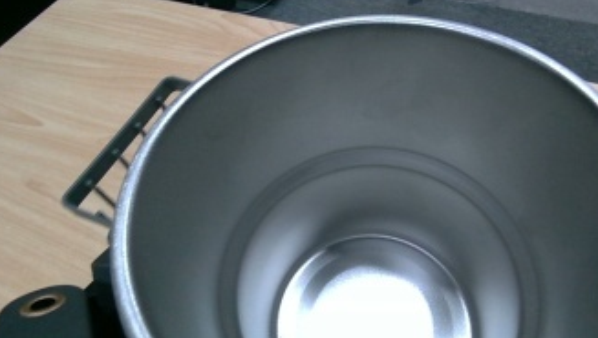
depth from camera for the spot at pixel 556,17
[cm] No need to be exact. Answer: 130
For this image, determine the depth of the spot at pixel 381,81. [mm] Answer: 71
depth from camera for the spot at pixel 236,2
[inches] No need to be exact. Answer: 60
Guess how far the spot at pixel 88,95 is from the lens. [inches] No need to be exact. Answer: 16
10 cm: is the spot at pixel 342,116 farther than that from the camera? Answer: No
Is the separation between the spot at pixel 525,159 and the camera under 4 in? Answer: Yes
